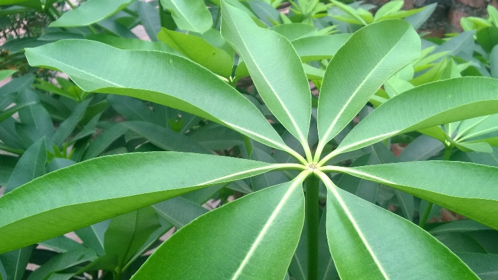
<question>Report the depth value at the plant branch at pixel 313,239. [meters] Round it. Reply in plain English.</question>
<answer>The range from the camera to the plant branch at pixel 313,239 is 0.25 m.</answer>
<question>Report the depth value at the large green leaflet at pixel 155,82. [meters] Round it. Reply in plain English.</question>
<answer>The range from the camera to the large green leaflet at pixel 155,82 is 0.25 m.</answer>
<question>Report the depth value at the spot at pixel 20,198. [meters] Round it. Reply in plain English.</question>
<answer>The range from the camera to the spot at pixel 20,198 is 0.20 m.</answer>
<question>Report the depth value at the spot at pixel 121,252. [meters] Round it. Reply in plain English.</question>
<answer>The range from the camera to the spot at pixel 121,252 is 0.29 m.</answer>
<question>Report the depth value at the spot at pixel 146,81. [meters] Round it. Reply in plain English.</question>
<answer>The range from the camera to the spot at pixel 146,81 is 0.25 m.</answer>
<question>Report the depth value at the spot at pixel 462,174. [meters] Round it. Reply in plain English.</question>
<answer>The range from the camera to the spot at pixel 462,174 is 0.22 m.</answer>
